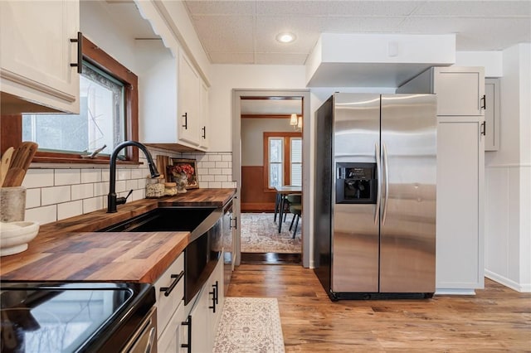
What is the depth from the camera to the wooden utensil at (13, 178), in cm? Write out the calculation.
Opposite edges: (1, 186), (26, 169)
Physical size across the line of sight ≈ 9.9 cm
Apparent size = √((26 - 1)² + (186 - 169)²) = 30 px
Focal length ≈ 260 px
Depth = focal length · physical size / apparent size = 260 · 9.9 / 30 = 85.8 cm
